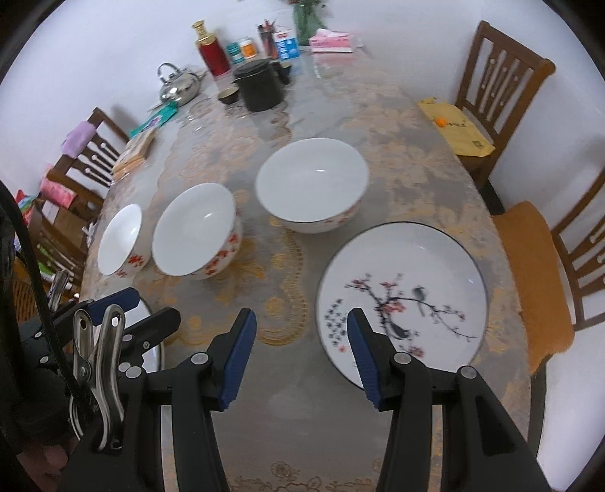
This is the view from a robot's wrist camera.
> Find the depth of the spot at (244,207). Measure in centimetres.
The range from the camera to the spot at (244,207) is 32.8 cm.
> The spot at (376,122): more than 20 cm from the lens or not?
yes
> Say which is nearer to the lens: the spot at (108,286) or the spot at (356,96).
Depth-wise, of the spot at (108,286) and the spot at (356,96), the nearer is the spot at (108,286).
